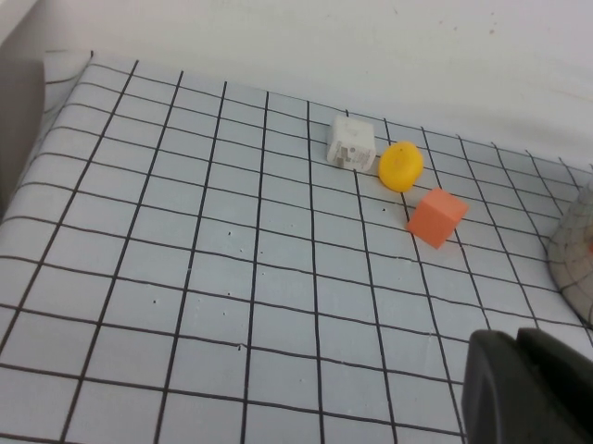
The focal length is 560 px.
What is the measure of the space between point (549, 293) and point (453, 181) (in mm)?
163

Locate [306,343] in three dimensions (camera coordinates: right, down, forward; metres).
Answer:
(0.009, 0.079, 0.389)

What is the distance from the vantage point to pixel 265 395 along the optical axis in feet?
1.147

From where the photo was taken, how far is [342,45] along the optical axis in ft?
2.065

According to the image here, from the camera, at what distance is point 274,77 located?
64.9 centimetres

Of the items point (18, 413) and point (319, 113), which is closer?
point (18, 413)

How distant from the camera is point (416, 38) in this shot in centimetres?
62.8

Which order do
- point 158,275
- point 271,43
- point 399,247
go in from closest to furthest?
point 158,275 < point 399,247 < point 271,43

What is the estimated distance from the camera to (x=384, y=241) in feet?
1.636

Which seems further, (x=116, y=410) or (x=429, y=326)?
(x=429, y=326)

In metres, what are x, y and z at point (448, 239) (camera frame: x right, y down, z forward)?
(0.147, 0.009, 0.530)

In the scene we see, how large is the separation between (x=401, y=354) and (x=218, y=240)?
16.4cm

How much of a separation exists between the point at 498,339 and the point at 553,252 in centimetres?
48.6

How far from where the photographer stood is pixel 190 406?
0.330 meters

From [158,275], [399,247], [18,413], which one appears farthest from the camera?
[399,247]

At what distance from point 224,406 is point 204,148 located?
0.894ft

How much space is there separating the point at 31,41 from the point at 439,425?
559 mm

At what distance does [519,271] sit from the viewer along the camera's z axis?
521 millimetres

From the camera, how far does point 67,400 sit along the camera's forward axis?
1.027 ft

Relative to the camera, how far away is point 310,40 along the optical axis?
2.046 ft

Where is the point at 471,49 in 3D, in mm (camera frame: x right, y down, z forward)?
(202, -206, 640)

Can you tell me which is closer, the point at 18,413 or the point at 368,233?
the point at 18,413

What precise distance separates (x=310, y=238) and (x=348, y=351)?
115 millimetres
